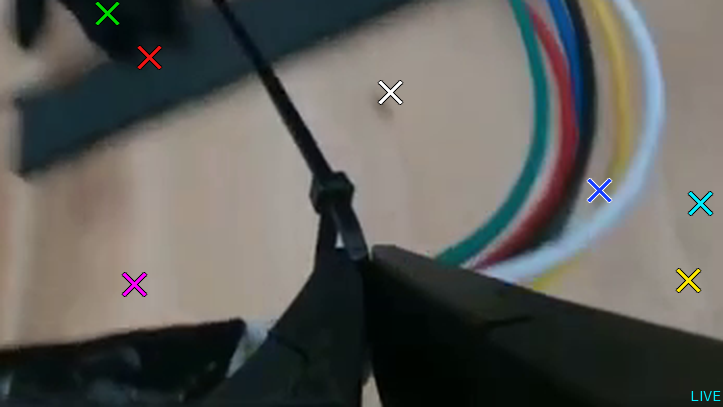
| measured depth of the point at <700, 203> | 23.6 centimetres |
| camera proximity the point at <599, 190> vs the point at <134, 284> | the point at <599, 190> |
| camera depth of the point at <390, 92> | 29.1 centimetres |
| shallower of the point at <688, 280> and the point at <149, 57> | the point at <688, 280> |
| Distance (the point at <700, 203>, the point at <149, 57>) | 26.0 centimetres |
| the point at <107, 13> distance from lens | 34.6 centimetres |
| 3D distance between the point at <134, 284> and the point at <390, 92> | 14.8 centimetres |
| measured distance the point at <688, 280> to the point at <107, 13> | 29.6 centimetres |
